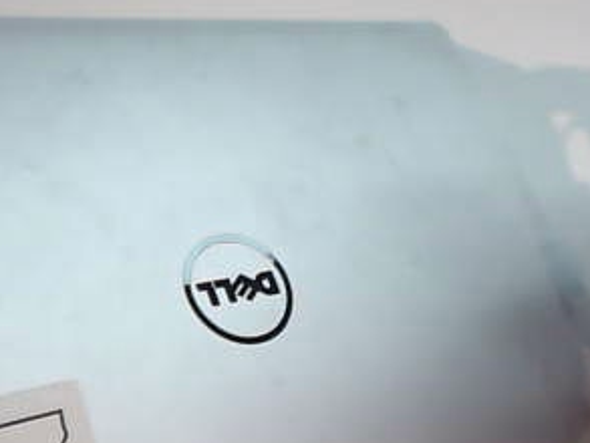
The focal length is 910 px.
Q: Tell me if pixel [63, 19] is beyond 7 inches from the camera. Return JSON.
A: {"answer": true}
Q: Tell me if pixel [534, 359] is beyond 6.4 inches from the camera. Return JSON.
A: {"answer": true}
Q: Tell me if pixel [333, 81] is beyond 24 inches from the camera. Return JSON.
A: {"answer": false}
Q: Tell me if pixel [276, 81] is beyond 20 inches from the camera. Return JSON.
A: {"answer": false}
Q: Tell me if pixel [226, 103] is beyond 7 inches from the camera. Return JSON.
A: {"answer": true}
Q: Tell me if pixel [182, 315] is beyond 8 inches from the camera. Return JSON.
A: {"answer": true}
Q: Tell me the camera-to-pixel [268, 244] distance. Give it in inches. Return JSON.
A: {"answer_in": 12.5}
